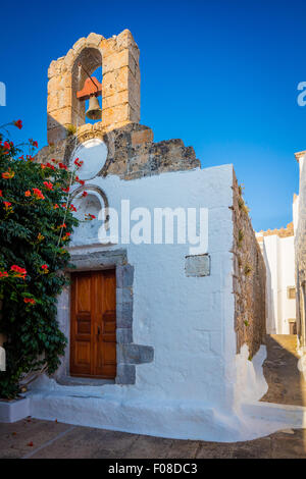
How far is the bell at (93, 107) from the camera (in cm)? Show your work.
Endpoints: (97, 96), (92, 120)
True size ≈ 35.8 cm
Size in pixels = √((97 − 92)² + (120 − 96)²) = 25 px
Focal length ≈ 350 px
Distance from the camera = focal length × true size ÷ size in pixels = 350 × 35.8 ÷ 25 = 501.2 cm
